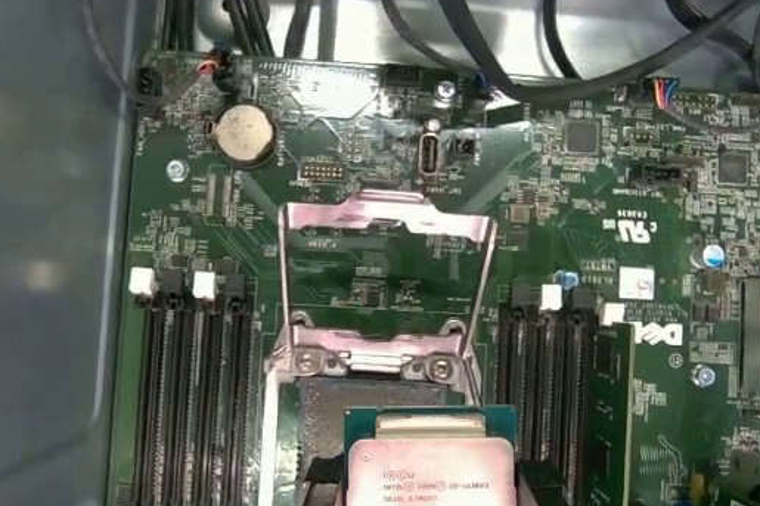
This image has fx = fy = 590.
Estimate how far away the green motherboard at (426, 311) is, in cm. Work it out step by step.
Actual size ≈ 23.0 cm
Edge pixels: (121, 311), (743, 311)
Size in the image = 743 - 121 = 622 px
Distance from the camera = focal length * actual size / size in the image = 590 * 23.0 / 622 = 21.8 cm
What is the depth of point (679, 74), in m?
0.236
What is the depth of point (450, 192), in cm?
21.7
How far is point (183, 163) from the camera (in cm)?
21.1
